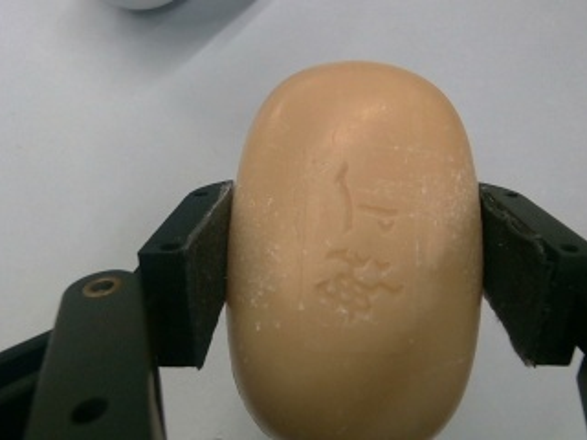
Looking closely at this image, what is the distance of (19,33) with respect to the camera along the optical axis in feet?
0.822

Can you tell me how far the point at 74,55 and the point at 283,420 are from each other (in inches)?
9.66

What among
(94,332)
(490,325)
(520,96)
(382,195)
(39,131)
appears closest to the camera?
(94,332)

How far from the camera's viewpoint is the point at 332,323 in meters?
0.079

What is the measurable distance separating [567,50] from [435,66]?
7.6 centimetres

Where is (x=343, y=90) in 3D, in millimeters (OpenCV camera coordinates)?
(12, -31, 94)

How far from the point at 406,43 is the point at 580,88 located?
99 millimetres

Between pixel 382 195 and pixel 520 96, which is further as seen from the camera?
pixel 520 96

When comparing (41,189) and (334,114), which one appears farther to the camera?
(41,189)

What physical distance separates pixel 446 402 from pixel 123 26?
0.262 metres

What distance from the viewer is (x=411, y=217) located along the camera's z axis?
0.084 metres

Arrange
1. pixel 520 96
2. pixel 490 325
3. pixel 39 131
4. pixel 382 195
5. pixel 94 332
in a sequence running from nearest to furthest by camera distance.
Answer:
1. pixel 94 332
2. pixel 382 195
3. pixel 490 325
4. pixel 520 96
5. pixel 39 131

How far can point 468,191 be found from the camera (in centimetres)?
9.1

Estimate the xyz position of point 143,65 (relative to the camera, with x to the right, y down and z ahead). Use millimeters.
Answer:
(-86, -89, 235)

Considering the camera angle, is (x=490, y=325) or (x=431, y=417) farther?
(x=490, y=325)

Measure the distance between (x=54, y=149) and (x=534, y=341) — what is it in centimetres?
23.9

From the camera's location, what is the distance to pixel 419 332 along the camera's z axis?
0.261 feet

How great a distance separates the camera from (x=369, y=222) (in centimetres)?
8.3

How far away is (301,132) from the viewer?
91 millimetres

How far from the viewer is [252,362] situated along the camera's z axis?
8.6cm

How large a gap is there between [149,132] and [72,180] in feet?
0.153

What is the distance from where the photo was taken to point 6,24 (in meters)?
0.254

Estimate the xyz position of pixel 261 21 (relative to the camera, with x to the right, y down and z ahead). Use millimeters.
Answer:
(-19, -118, 236)
